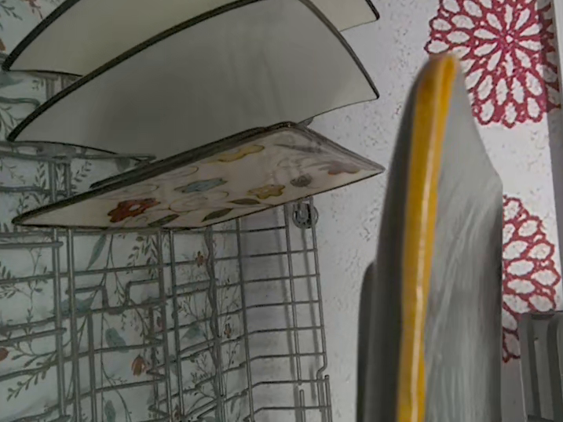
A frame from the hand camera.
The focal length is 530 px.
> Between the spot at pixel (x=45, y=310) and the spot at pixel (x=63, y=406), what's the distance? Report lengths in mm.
66 millimeters or so.
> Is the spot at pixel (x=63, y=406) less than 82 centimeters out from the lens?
yes
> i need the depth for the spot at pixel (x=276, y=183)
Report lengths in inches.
It's about 17.5 inches away.
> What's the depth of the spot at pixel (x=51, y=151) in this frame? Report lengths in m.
0.431 meters or so.
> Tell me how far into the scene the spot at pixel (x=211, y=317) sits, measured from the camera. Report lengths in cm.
60.1 centimeters or so.
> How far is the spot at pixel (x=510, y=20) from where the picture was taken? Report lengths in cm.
Depth: 61.2 centimeters.
